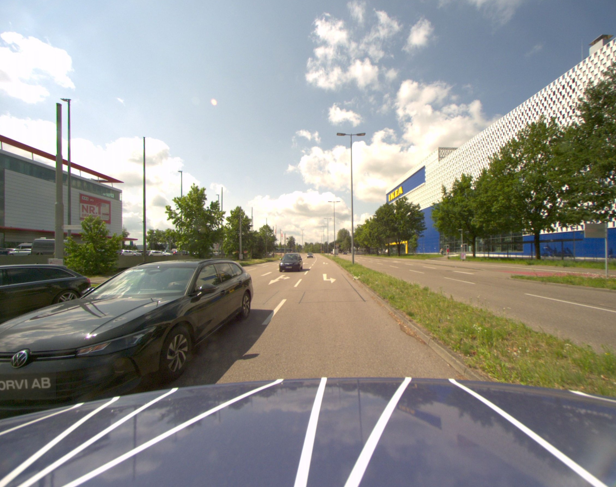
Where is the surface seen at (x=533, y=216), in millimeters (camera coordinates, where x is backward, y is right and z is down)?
(-26276, 25289, -2967)

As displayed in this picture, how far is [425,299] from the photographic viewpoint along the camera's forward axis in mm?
7095

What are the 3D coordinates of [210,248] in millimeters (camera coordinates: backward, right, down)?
(-31672, -11961, 676)

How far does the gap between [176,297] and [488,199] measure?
34.5 metres

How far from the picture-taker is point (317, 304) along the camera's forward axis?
315 inches

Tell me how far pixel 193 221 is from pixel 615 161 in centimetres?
4013

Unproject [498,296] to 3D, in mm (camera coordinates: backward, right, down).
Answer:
(-8365, 6799, 1901)

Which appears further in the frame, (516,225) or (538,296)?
(516,225)

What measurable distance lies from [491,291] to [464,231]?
3308cm

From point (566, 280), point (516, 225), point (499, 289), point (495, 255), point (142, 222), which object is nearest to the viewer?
point (499, 289)

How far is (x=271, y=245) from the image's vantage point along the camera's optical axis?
73013 mm

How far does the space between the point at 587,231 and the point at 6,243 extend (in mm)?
99576

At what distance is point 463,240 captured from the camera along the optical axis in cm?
3447

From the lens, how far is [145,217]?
2202cm

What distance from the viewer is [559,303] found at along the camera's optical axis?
7146 mm

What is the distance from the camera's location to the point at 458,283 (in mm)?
12165

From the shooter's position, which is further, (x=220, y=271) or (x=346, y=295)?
(x=346, y=295)

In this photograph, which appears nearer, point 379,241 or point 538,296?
point 538,296

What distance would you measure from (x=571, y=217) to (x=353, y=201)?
715 inches

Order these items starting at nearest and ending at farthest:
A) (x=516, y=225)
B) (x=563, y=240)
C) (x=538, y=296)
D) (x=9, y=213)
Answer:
1. (x=538, y=296)
2. (x=516, y=225)
3. (x=563, y=240)
4. (x=9, y=213)

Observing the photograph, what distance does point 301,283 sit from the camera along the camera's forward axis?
43.8ft

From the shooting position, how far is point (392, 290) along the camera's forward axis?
887 cm

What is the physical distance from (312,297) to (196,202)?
28469mm
